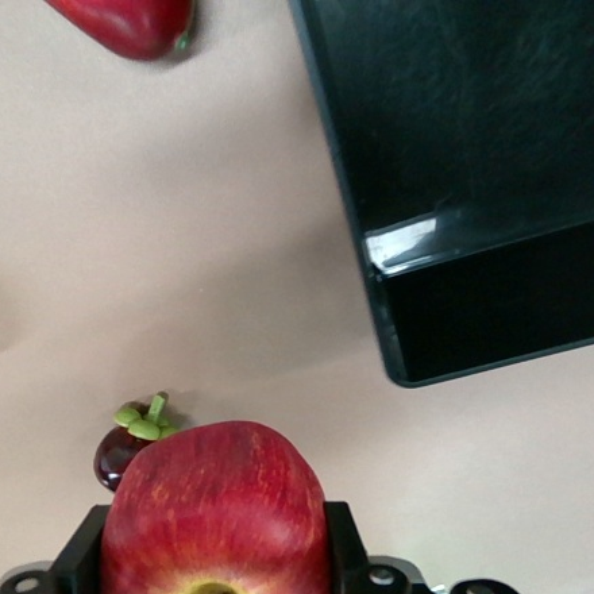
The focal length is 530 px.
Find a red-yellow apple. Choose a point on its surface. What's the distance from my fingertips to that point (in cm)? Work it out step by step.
Where the fingertips would meet: pixel (221, 527), depth ≈ 16.4 cm
Red-yellow apple: pixel (215, 533), depth ≈ 12.8 cm
Forward = object depth - fingertip depth = 12.8 - 16.4 = -3.6 cm
Right of the fingertips ≈ 0.1 cm
Down from the fingertips ≈ -1.2 cm
Total distance = √(forward² + right² + down²) = √((-3.6)² + 0.1² + (-1.2)²) = 3.8 cm
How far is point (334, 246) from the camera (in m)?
0.326
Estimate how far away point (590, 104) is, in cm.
27.9
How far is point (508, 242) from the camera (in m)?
0.320
